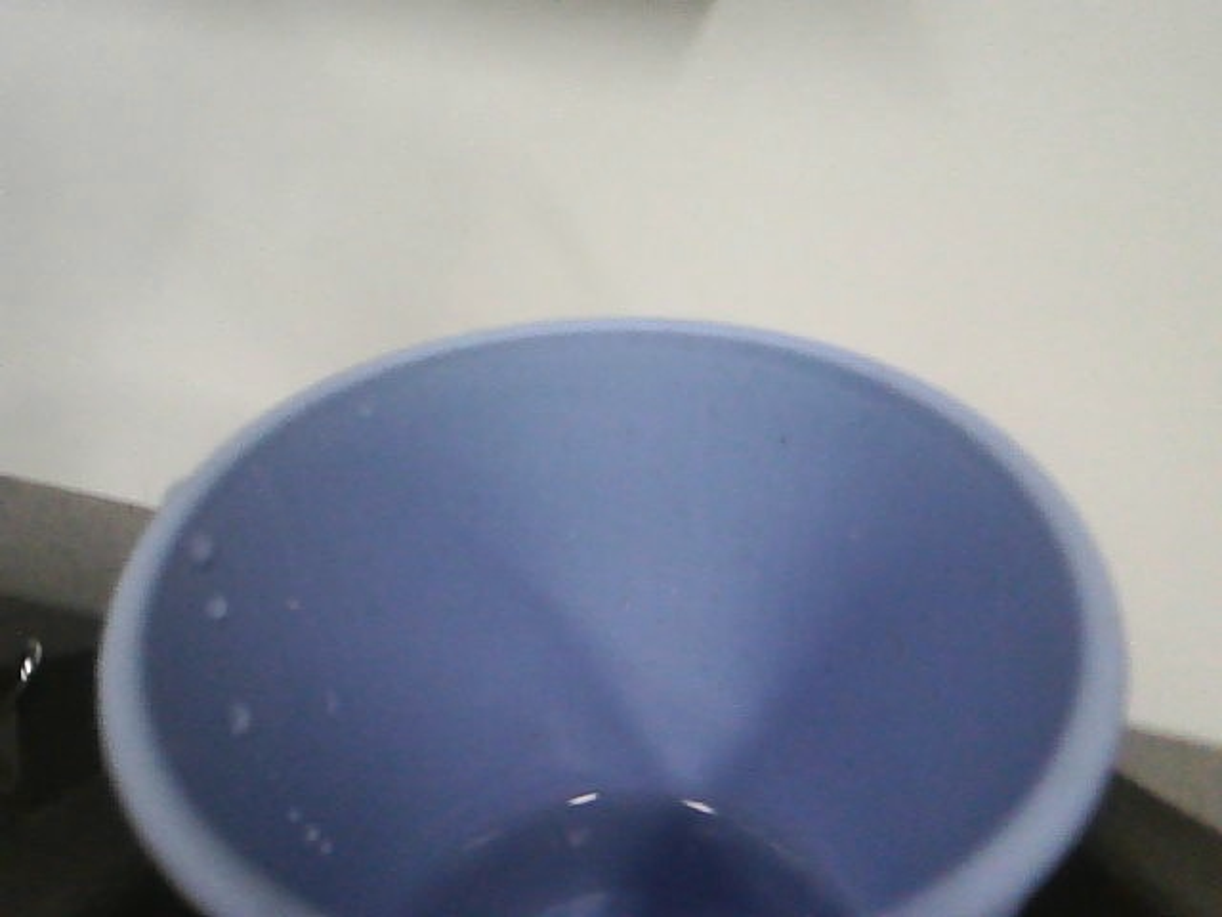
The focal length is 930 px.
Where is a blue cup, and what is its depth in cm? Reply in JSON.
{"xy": [611, 633], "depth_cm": 13.4}
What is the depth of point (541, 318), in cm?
42.8
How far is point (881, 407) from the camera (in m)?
0.118
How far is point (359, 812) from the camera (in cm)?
10.3
